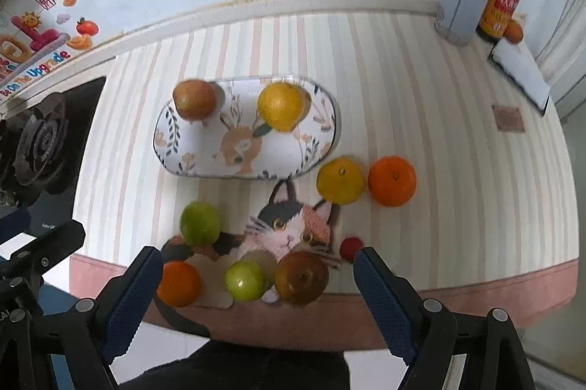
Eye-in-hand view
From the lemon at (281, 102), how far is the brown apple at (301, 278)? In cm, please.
About 21.0cm

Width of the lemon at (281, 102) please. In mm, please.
About 61mm

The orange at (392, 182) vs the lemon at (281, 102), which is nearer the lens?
The orange

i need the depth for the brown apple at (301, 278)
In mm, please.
About 273mm

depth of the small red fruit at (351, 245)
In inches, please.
About 11.7in

